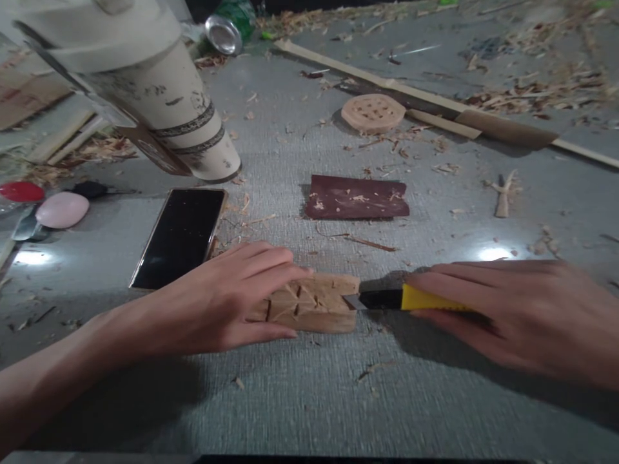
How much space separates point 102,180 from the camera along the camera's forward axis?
10.59 inches

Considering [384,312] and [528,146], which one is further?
[528,146]

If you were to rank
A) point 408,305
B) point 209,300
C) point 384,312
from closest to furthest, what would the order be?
point 209,300
point 408,305
point 384,312

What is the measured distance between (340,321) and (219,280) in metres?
0.117

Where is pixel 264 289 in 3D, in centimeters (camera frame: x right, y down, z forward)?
(-3.4, 5.6, 14.8)

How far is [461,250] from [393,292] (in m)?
0.102

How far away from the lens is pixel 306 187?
26.0 centimetres

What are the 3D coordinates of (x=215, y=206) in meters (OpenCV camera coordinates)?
(-0.114, -0.042, 0.237)

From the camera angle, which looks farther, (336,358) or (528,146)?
(528,146)

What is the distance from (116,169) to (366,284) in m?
0.397

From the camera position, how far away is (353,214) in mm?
232

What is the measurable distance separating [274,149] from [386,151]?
153 mm

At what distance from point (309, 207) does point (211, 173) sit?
13.0 centimetres

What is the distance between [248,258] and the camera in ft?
0.555

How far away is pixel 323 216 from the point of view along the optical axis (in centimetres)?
23.5

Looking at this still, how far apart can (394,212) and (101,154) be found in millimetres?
429

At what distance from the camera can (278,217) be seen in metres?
0.244

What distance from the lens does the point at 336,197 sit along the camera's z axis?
9.77 inches

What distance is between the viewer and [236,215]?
0.245 m

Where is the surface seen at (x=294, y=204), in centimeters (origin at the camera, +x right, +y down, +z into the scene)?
(-1.9, -4.5, 25.0)

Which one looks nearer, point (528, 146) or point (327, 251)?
point (327, 251)

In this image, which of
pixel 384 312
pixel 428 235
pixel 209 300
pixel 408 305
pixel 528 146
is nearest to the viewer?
pixel 209 300

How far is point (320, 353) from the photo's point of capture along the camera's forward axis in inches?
7.40
